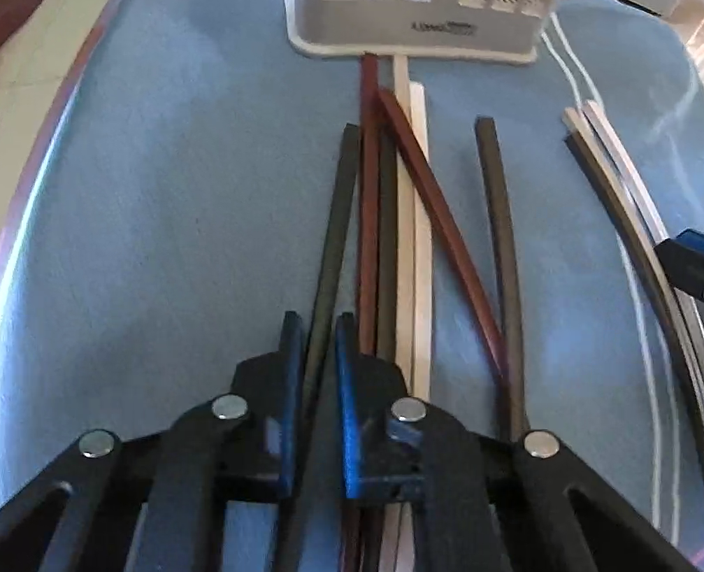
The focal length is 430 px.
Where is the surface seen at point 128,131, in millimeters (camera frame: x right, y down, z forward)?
(-79, -53, 131)

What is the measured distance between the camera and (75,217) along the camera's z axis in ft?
0.384

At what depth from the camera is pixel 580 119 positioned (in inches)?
6.54

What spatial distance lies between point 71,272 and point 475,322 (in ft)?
0.403

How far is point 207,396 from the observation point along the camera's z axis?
11.1 cm

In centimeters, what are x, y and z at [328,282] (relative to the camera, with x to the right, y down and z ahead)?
(-0.7, -0.1, 12.3)

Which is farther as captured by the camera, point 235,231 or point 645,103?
point 645,103

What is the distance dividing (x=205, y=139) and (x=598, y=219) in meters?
0.151

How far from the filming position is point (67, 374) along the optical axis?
0.103 metres

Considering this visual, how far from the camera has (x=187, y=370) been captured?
11.2cm

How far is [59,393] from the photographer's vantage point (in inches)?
3.98

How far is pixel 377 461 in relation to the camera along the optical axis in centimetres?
7.6

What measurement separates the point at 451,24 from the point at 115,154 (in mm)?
155

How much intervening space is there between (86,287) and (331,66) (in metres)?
0.125

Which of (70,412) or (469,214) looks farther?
(469,214)

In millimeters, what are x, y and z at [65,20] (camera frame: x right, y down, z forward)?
(-686, -615, 714)

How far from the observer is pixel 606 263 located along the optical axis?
14.1cm

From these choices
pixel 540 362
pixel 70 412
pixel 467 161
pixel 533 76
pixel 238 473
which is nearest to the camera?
pixel 238 473

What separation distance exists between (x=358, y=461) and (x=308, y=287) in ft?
0.199

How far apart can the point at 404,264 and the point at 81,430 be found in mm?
106

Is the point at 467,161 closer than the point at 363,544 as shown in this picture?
No

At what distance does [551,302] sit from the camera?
0.132 meters

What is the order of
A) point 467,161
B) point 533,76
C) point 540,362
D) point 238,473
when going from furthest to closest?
point 533,76, point 467,161, point 540,362, point 238,473
